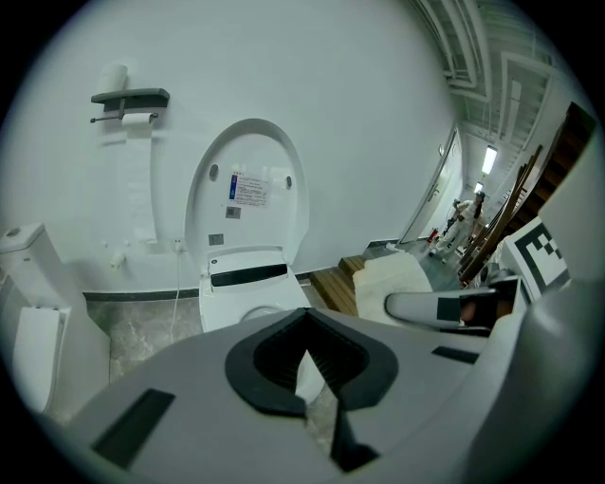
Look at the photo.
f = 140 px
(1) the depth at the point at <373, 265>? (in centimeters) Roughly is fine. Spell it out.
Solution: sixteen centimetres
(2) Judging by depth only, is the point at <390, 218> nearer to the viewer than the point at <173, 248>?
Solution: nope
(3) Which is closer: the point at <238, 144>, the point at <218, 251>?
Solution: the point at <238, 144>
(4) distance from camera to the point at <247, 261>? (in centimeters) Roughly is fine. Spell it out.
Solution: fifty-two centimetres
(5) So is the point at <316, 271> further from the camera than 100 centimetres, would you say?
Solution: yep
